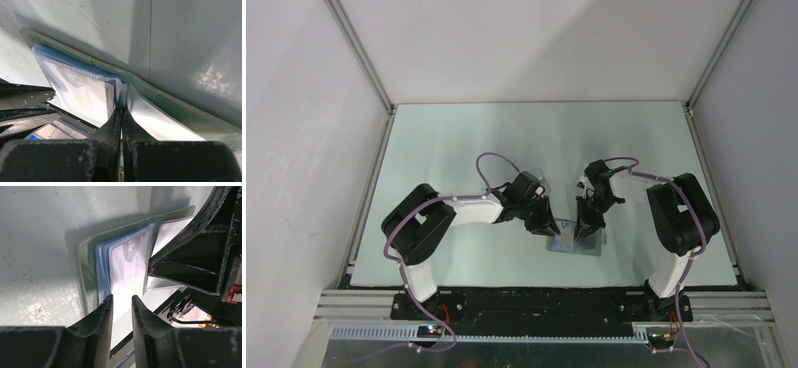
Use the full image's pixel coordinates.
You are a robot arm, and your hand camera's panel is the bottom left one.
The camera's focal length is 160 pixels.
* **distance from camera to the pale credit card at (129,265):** 159 mm.
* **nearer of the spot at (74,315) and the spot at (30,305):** The spot at (30,305).
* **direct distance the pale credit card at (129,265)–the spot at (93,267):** 37 mm.
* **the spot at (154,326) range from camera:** 77 mm.
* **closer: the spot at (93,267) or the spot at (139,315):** The spot at (139,315).
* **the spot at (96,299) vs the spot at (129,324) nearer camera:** The spot at (96,299).
